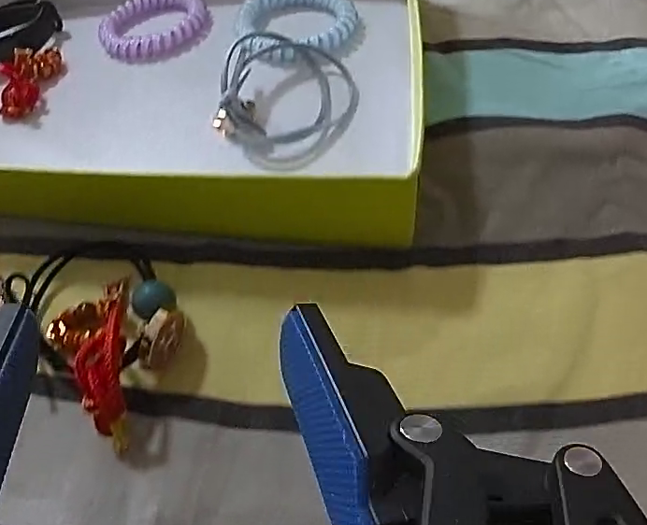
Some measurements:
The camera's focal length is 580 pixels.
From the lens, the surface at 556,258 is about 17 cm away.
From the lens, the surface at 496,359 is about 16 cm away.
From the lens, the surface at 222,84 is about 20 cm away.
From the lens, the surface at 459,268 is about 17 cm away.
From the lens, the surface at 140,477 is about 14 cm away.
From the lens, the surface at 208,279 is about 18 cm away.
